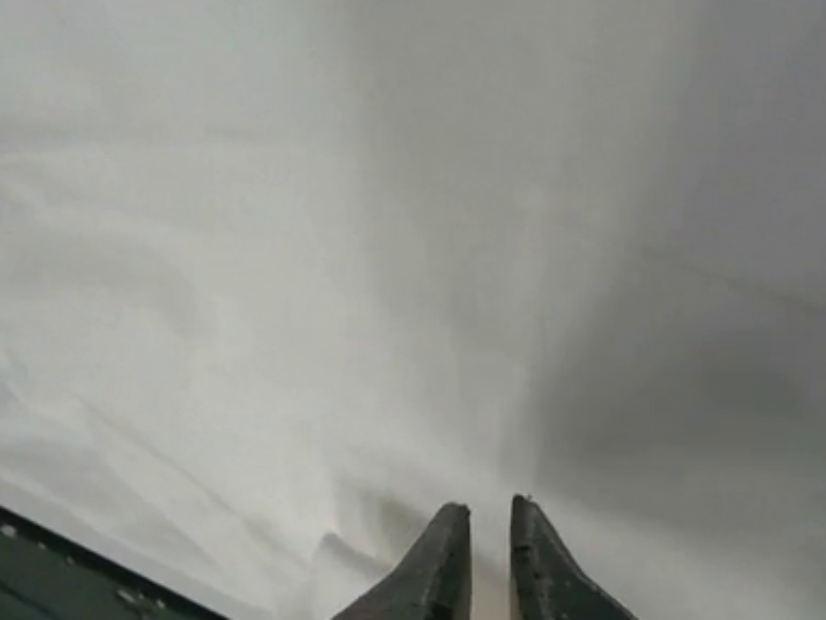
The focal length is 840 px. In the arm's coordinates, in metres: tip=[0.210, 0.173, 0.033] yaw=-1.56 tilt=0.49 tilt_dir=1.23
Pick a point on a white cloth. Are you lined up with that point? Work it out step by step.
White cloth: pixel (792, 204)
Going straight down, the gripper lands at: (533, 456)
Gap right in the picture ~ 0.036 m
Gap up in the picture ~ 0.062 m
Picture right, in the arm's axes = (cos(yaw), sin(yaw)) = (cos(-1.56), sin(-1.56)) = (0.011, -1.000)
Picture up, in the arm's axes = (-sin(yaw), cos(yaw)) = (1.000, 0.011)
Move = gap right * picture right + gap up * picture up = 0.036 * (0.011, -1.000) + 0.062 * (1.000, 0.011) = (0.062, -0.035) m
New position = tip + move = (0.210, 0.173) + (0.062, -0.035) = (0.272, 0.138) m
Distance to move = sqrt(0.062**2 + (-0.035)**2) = 0.071 m
Lined up (within 0.02 m)? 0.071 >= 0.02, so no
